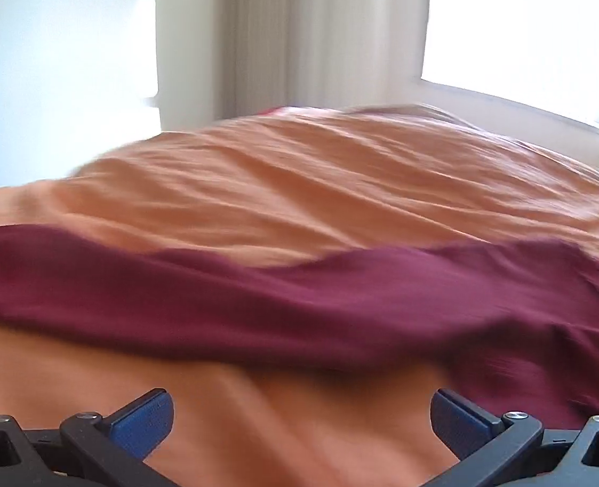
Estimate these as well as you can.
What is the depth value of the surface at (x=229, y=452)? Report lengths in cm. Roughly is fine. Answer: 15 cm
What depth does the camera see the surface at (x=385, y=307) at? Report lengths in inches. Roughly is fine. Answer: 10 in
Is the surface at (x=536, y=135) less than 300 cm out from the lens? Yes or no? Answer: Yes
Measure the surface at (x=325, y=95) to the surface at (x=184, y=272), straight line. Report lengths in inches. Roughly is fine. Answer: 101 in
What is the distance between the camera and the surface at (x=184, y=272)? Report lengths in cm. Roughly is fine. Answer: 24 cm
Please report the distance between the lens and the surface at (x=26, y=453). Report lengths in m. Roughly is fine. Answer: 0.06 m
